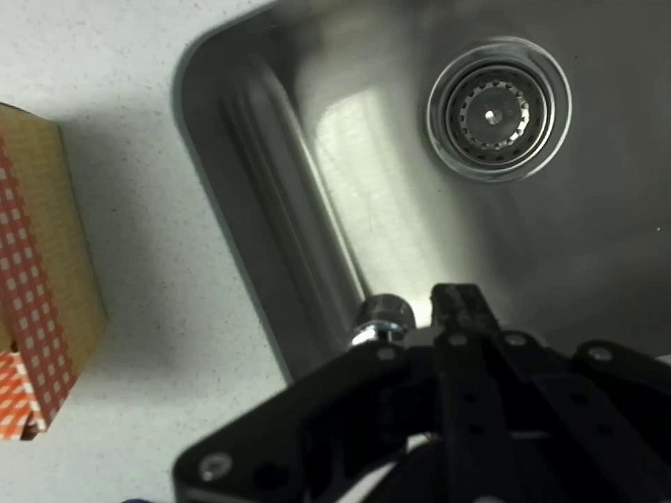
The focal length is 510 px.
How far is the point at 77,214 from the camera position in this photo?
350 mm

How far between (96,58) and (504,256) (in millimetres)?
350

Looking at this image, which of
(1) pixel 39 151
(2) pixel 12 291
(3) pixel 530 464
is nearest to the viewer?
(3) pixel 530 464

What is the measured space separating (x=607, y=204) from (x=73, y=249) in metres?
0.409

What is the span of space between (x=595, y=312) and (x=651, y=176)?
0.125 m

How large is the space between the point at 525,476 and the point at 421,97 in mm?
393

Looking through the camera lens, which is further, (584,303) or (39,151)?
(584,303)

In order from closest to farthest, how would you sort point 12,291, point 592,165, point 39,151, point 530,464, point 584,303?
point 530,464
point 12,291
point 39,151
point 592,165
point 584,303

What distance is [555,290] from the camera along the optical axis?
453 mm

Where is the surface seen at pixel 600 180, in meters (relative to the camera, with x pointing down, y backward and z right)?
(-0.060, -0.422, 0.223)

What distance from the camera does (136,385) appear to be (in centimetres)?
38.2

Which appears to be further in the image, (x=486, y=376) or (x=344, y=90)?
(x=344, y=90)

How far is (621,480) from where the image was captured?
0.239 feet

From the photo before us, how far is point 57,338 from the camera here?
30.1cm

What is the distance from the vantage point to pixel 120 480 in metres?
0.413

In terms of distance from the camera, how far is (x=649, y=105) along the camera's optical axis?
0.395m

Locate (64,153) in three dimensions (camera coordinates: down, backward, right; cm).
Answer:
(-6.4, -34.2, -17.5)

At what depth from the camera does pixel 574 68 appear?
0.403m

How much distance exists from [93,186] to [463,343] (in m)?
0.297

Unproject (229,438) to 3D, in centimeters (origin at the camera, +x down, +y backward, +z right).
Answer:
(3.4, -9.4, -1.9)

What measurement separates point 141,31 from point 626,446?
0.321m

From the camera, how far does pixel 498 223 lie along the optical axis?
452 mm

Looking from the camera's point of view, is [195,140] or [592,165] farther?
[592,165]
